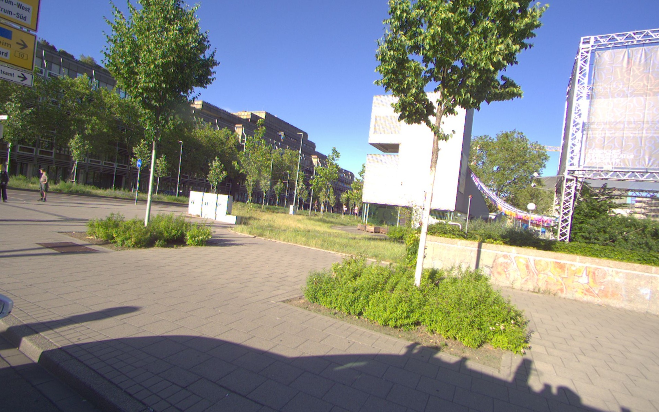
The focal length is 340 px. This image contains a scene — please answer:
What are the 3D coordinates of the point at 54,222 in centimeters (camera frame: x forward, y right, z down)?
(1038, -848, 22)

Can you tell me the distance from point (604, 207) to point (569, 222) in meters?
1.29

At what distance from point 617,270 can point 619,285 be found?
297mm

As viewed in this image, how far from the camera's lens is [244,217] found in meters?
21.7

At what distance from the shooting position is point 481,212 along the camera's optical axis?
4984 centimetres

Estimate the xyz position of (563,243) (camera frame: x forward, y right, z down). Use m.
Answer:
(14.47, 9.94, 1.15)

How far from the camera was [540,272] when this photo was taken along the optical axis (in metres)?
7.68

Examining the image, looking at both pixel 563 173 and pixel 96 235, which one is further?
pixel 563 173

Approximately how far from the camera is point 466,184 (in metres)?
35.7

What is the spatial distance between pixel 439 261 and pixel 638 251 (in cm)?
864

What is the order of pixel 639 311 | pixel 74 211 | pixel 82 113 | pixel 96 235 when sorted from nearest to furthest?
1. pixel 639 311
2. pixel 96 235
3. pixel 74 211
4. pixel 82 113

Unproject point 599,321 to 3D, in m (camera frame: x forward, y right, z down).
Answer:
(5.75, 4.55, 1.74)

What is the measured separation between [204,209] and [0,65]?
1128 centimetres

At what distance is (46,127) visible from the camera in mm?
47930

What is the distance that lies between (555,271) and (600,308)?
1041 mm

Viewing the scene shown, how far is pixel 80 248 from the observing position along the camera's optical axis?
6920 mm

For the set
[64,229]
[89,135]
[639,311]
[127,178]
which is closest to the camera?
[639,311]

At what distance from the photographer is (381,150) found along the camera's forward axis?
127 ft

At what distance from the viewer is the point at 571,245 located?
39.1 feet

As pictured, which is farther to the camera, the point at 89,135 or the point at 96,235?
the point at 89,135

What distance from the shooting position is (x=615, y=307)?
6998mm

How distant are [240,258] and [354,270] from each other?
10.3 feet

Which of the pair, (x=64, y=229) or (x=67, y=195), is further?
(x=67, y=195)
